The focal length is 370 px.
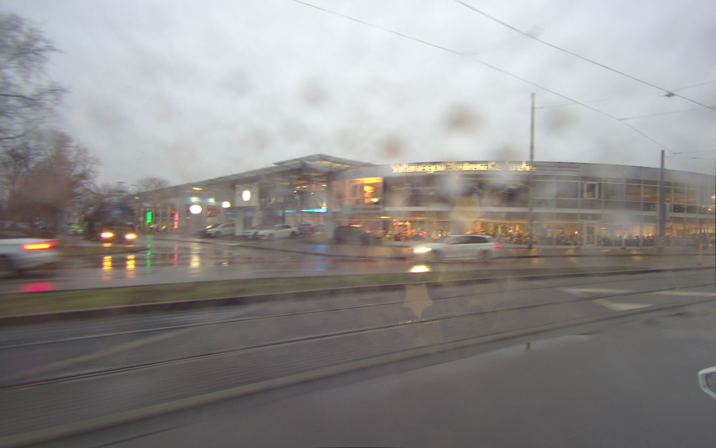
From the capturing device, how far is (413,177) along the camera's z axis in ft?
109

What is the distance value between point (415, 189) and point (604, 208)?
16.7 metres

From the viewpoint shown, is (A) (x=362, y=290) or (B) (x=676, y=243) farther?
(B) (x=676, y=243)

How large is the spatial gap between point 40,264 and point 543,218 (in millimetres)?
32771

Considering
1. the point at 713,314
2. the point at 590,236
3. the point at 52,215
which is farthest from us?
the point at 52,215

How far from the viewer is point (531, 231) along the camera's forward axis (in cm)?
3286

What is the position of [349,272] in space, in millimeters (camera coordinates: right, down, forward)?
(-313, 1267, 10529)

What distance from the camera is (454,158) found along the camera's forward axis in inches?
1270

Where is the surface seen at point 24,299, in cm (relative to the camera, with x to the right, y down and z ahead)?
(-582, 121, 635)

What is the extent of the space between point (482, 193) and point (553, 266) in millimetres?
18880

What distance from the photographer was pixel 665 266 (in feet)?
48.8

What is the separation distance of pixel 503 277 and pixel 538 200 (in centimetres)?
2412

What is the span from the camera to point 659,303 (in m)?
7.21

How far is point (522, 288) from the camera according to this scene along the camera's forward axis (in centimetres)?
883

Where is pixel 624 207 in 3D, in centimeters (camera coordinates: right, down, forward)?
(2348, -163, 3263)

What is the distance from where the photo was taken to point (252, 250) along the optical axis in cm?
3247

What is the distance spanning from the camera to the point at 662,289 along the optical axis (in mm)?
8978

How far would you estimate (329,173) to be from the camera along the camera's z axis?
39.1m

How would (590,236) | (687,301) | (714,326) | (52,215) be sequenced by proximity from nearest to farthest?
1. (714,326)
2. (687,301)
3. (590,236)
4. (52,215)

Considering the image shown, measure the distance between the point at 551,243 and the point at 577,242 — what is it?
2529 millimetres

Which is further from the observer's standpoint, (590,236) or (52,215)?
(52,215)

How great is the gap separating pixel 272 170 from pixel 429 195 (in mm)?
17441

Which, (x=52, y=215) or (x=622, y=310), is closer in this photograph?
(x=622, y=310)
